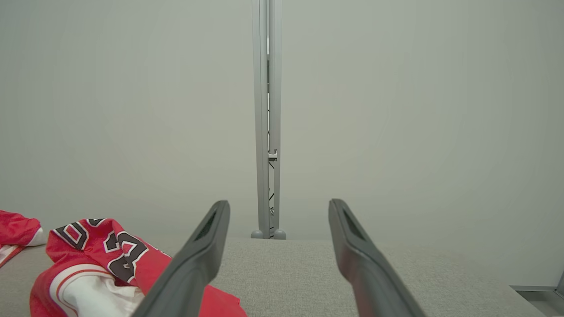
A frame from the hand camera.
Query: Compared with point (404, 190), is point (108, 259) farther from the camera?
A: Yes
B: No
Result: B
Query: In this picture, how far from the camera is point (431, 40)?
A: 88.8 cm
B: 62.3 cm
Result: B
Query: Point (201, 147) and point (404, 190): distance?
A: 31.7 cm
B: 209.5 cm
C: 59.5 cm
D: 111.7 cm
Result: C
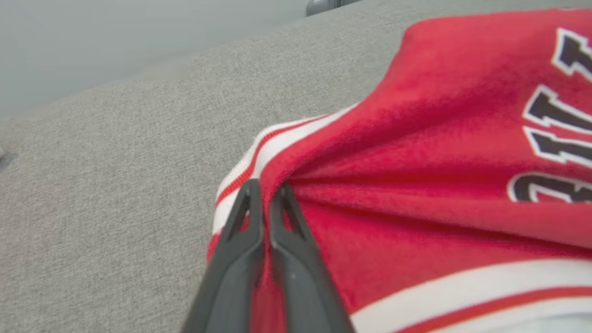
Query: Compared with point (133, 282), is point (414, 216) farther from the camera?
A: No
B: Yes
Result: A
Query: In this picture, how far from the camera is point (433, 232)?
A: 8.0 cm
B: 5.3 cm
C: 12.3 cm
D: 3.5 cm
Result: C
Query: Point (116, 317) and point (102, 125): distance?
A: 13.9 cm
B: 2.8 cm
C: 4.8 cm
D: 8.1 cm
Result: A
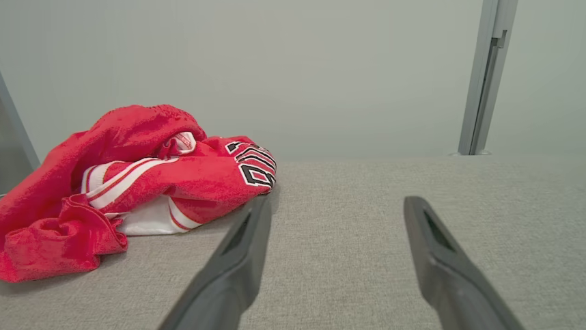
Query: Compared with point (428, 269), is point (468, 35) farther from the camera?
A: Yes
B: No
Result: A
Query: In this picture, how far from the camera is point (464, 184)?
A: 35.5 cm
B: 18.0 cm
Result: A
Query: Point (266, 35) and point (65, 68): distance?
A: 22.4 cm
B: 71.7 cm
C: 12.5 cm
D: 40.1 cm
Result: D
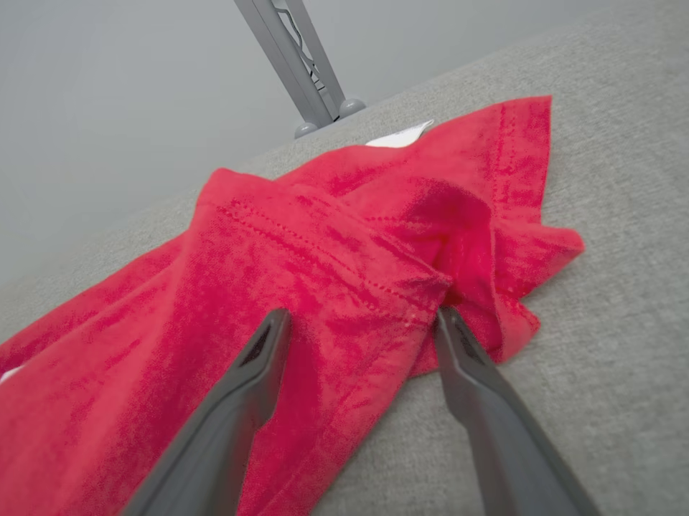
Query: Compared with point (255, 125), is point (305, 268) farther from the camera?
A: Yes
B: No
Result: B
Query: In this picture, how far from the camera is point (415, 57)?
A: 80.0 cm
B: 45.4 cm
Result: B
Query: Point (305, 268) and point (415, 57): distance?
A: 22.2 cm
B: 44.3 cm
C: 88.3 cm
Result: B
